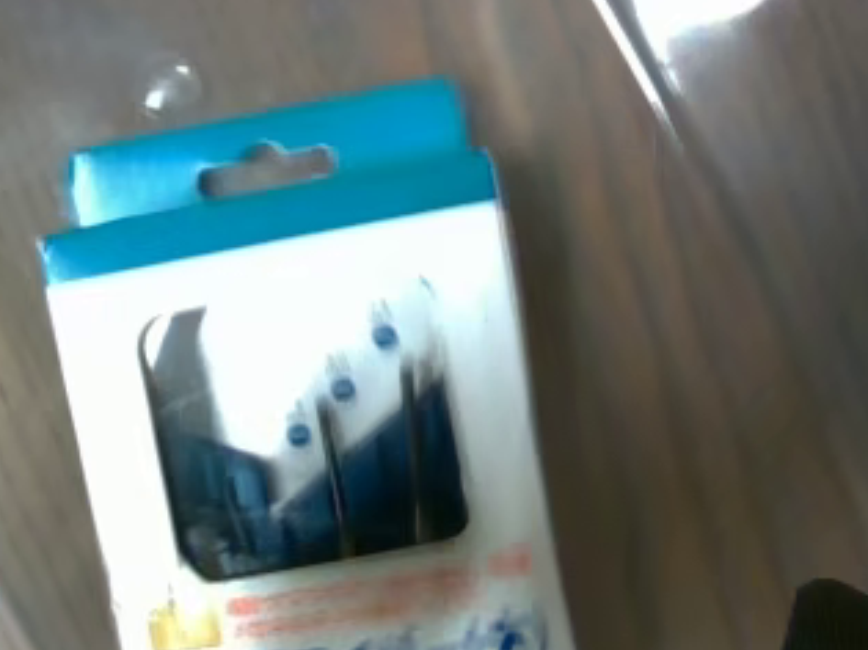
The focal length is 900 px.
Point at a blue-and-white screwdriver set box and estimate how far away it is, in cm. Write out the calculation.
Pixel: (285, 315)
Opposite edges: (97, 527), (537, 449)
Apparent size = √((537 - 97)² + (527 - 449)²) = 447 px
Real size ≈ 7.3 cm
Distance = focal length · real size / apparent size = 900 · 7.3 / 447 = 14.7 cm
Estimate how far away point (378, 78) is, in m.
0.173
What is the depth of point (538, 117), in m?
0.174
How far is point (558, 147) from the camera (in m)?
0.175
